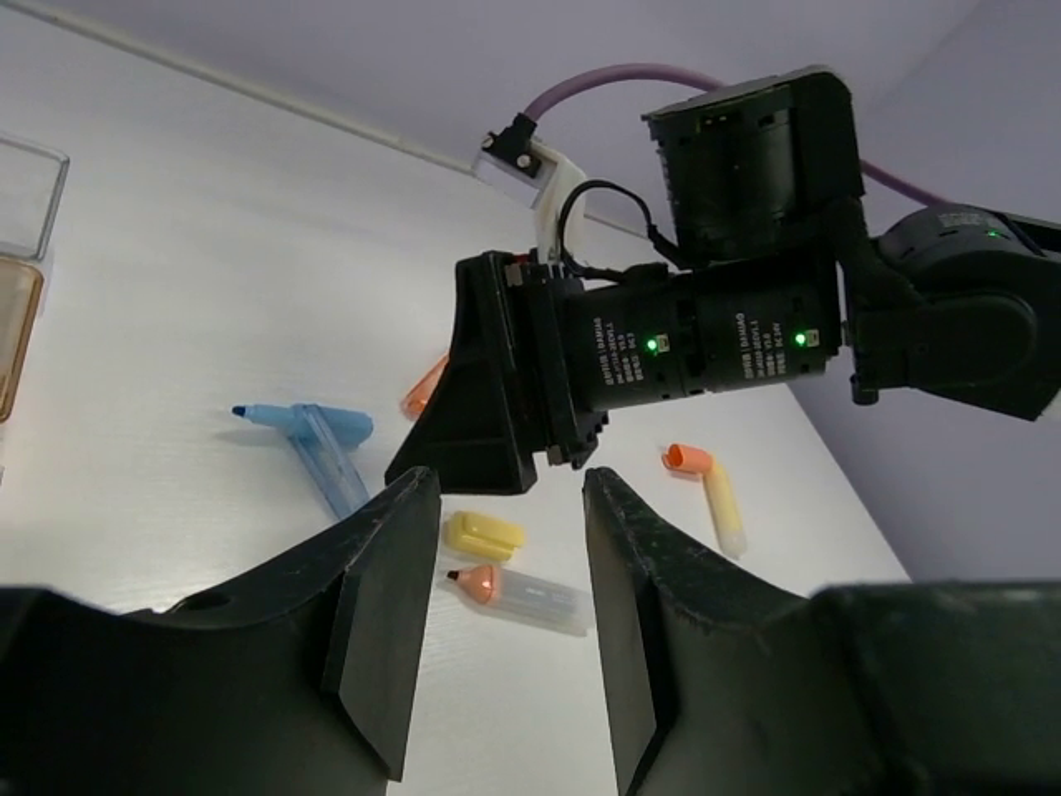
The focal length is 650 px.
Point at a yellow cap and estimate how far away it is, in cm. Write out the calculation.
Position in the image: (476, 534)
Opposite edges: (479, 554), (490, 516)
Size in the image = sqrt((490 - 479)**2 + (554 - 516)**2) = 40 px
True size ~ 2.3 cm
Distance from the camera = focal length * true size / size in the image = 650 * 2.3 / 40 = 37.4 cm
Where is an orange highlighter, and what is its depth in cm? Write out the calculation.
Position in the image: (690, 460)
Opposite edges: (680, 445), (747, 546)
Size in the image = sqrt((747 - 680)**2 + (546 - 445)**2) = 121 px
True size ~ 10.1 cm
Distance from the camera = focal length * true size / size in the image = 650 * 10.1 / 121 = 54.3 cm
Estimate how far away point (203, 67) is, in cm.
53.6
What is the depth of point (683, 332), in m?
0.262
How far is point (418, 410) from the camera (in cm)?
42.5
